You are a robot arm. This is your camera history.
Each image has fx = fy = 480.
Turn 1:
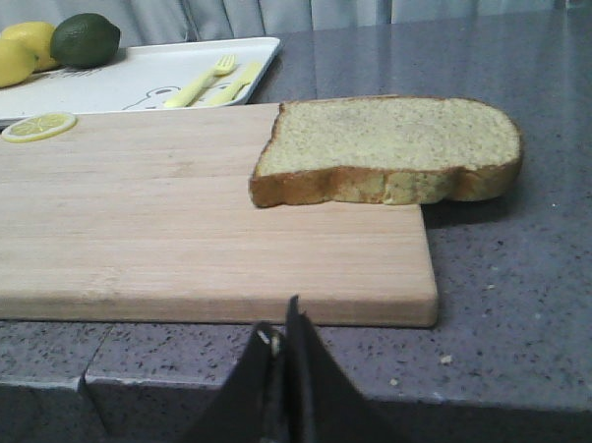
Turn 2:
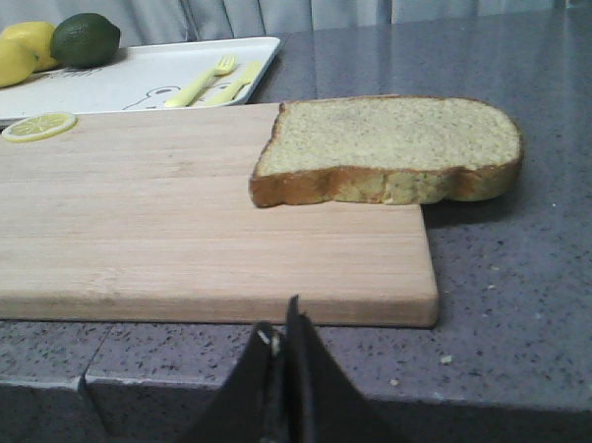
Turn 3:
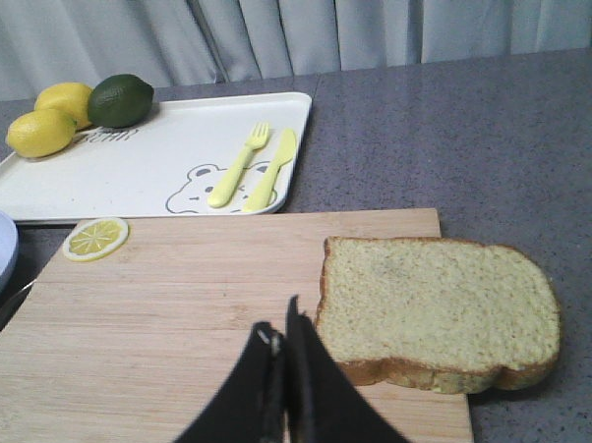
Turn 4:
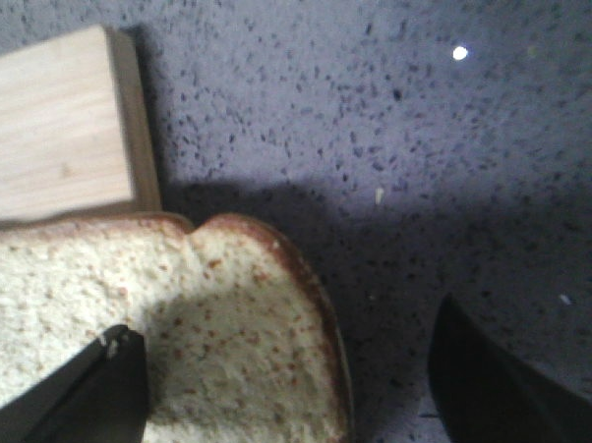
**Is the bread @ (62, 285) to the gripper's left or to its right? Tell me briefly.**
I'd say left.

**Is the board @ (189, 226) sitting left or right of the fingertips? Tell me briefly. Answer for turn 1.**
My answer: left.

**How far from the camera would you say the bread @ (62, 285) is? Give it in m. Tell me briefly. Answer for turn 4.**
I'd say 0.131 m.

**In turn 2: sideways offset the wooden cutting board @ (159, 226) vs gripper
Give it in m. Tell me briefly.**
Just about 0.062 m to the left.

